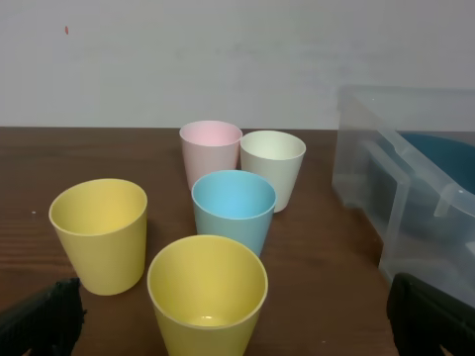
Query: Which direction, right or left, would the blue cup @ (234, 197) need to go to end up on the other side of the yellow cup @ (98, 213) as seen by the camera?
Result: left
Query: Looking at this photo, which side of the yellow cup @ (98, 213) holds the blue cup @ (234, 197), left or right?
Result: right
Query: If the container @ (458, 240) were pushed directly away from the centre of the photo, which way would it move in the image, right or left?
Result: right
